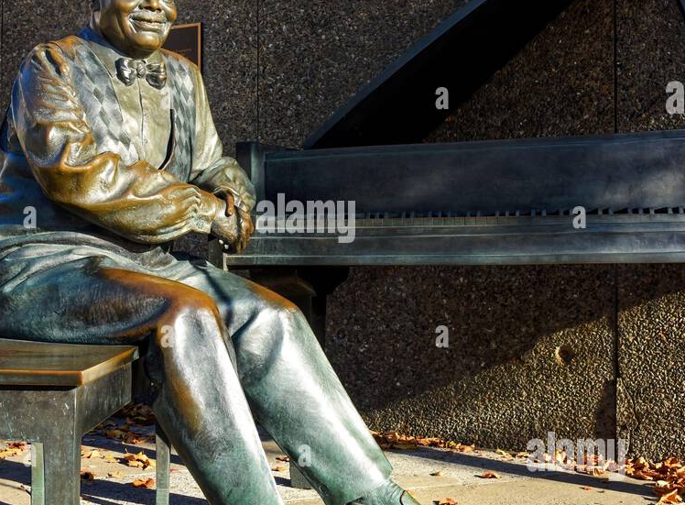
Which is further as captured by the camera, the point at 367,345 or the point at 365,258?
the point at 367,345

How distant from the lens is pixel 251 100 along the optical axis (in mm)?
5742

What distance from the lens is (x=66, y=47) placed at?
3.02m

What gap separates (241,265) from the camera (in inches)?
147

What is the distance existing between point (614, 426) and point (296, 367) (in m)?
2.42

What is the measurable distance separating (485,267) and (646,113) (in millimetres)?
1067

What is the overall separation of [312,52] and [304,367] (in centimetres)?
296

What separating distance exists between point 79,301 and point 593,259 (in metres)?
1.65

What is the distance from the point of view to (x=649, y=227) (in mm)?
3329

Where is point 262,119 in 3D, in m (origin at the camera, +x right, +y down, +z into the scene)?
(-0.45, -0.74, 5.71)

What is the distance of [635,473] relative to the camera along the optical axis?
14.9 feet

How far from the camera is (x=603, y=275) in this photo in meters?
4.83

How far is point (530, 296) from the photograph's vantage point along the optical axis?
5003 millimetres

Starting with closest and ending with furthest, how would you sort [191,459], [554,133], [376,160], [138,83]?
[191,459] → [138,83] → [376,160] → [554,133]

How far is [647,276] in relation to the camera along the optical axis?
15.6 ft

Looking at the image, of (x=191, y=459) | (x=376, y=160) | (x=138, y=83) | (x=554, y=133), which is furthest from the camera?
(x=554, y=133)

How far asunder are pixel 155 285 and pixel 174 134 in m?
0.77

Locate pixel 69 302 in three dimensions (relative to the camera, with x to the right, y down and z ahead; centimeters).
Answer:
(-73, 13, 272)

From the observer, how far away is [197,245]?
235 inches

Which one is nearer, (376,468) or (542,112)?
(376,468)

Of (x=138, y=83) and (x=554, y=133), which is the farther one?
(x=554, y=133)

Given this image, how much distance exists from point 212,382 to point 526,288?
2.73 metres

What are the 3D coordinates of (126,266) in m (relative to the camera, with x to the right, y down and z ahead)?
(-0.63, 0.04, 2.97)
